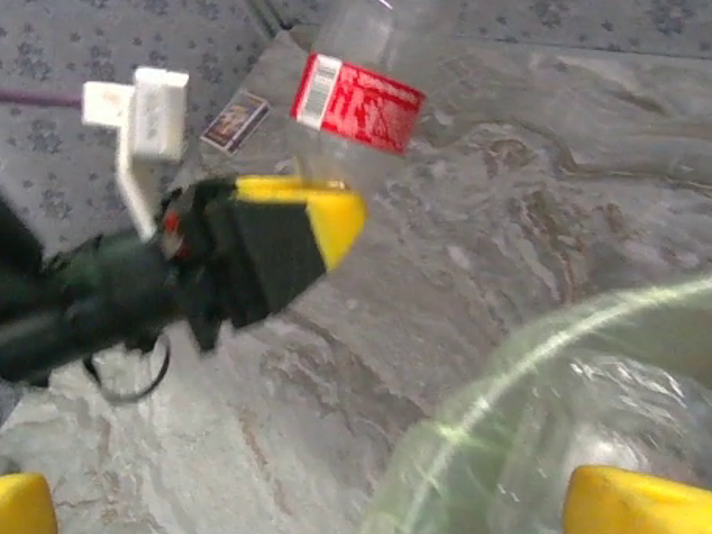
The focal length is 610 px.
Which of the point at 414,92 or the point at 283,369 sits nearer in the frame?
the point at 414,92

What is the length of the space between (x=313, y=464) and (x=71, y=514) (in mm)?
291

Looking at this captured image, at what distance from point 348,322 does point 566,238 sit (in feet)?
0.704

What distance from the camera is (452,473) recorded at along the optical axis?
221 mm

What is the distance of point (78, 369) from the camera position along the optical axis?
28.59 inches

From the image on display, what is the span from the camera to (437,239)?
0.611m

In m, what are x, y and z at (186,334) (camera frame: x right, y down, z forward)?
(-0.194, 0.078, 0.683)

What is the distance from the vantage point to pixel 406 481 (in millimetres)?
220

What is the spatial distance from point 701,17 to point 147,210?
1.780 feet

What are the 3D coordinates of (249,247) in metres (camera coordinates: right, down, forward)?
(-0.050, -0.009, 0.280)

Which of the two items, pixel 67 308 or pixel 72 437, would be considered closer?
pixel 67 308

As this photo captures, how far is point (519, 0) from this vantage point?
0.663 meters

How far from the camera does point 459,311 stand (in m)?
0.565

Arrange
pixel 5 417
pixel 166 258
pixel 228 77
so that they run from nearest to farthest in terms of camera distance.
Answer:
pixel 166 258 < pixel 5 417 < pixel 228 77

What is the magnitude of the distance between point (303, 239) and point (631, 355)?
0.475ft

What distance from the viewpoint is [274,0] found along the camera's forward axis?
2.923 feet

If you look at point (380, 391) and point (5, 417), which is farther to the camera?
point (5, 417)

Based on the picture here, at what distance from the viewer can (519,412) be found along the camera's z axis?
23.1 cm

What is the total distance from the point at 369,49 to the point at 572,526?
0.234 meters

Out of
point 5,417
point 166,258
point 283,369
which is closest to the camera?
point 166,258

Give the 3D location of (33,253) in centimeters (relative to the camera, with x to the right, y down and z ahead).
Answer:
(-14.7, -0.6, 26.5)

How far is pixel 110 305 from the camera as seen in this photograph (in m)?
0.279

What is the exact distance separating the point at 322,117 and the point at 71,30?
0.573m
